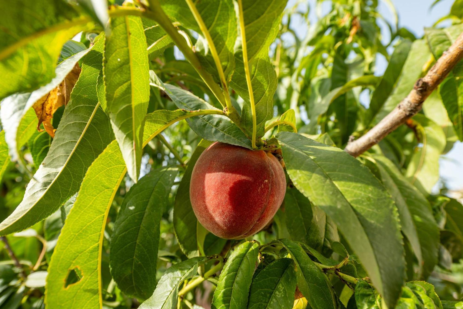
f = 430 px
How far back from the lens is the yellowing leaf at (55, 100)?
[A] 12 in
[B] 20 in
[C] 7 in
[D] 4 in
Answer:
[A] 12 in
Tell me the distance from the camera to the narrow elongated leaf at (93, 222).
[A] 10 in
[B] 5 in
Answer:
[A] 10 in
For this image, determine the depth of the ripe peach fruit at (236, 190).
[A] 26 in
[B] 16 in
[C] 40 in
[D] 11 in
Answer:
[D] 11 in
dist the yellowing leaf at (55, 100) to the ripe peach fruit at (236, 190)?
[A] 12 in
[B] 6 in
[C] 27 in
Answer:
[B] 6 in
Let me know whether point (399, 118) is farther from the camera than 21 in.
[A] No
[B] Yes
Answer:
[A] No
